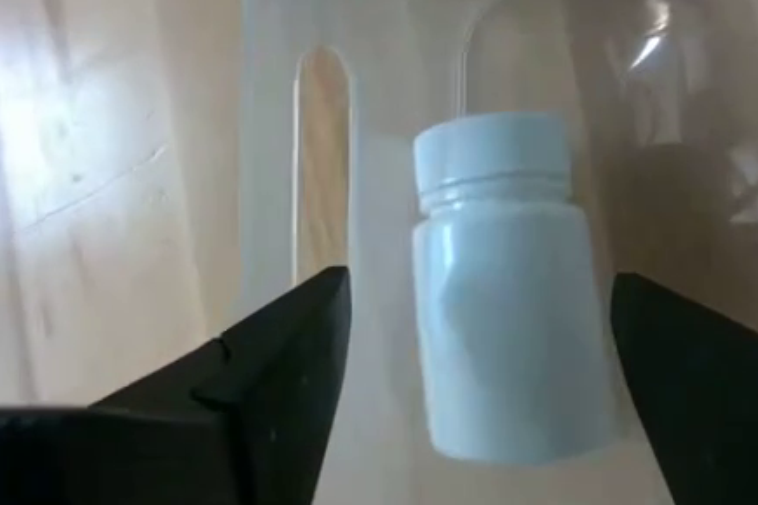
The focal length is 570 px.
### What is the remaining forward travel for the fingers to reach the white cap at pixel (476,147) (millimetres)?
20 millimetres

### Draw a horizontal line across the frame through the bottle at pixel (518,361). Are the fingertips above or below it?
above

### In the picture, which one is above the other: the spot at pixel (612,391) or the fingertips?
the fingertips

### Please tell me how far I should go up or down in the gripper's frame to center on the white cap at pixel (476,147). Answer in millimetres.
26 millimetres up

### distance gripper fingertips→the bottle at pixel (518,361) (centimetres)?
1.5 centimetres

